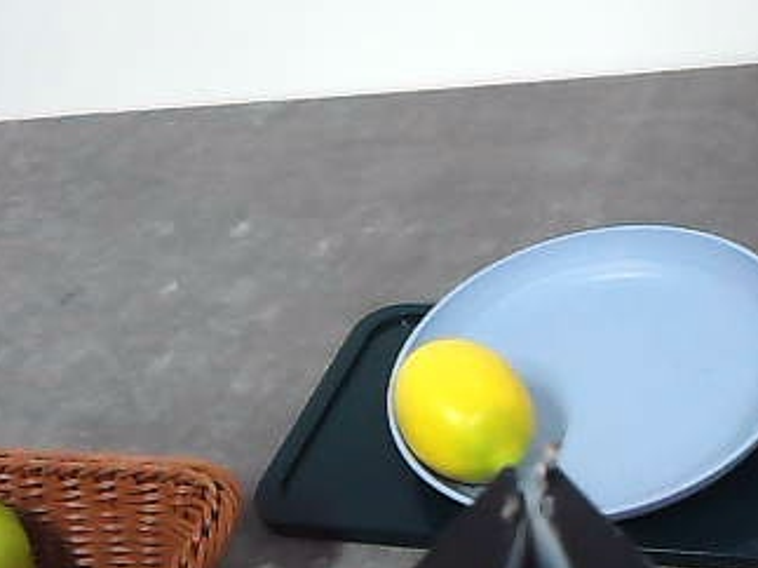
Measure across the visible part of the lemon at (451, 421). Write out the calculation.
True span: about 5.7 cm
Edges: (415, 458), (508, 365)
Span in pixels = sqrt((508 - 415)^2 + (458 - 365)^2) = 132 px
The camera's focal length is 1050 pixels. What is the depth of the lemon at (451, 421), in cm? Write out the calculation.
Depth = focal length * true span / span in pixels = 1050 * 5.7 / 132 = 45.3 cm
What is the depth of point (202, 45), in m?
0.903
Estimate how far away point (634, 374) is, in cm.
51.1
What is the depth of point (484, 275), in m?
0.567
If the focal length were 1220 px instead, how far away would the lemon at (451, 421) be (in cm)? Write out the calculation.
Depth = focal length * true span / span in pixels = 1220 * 5.7 / 132 = 52.7 cm
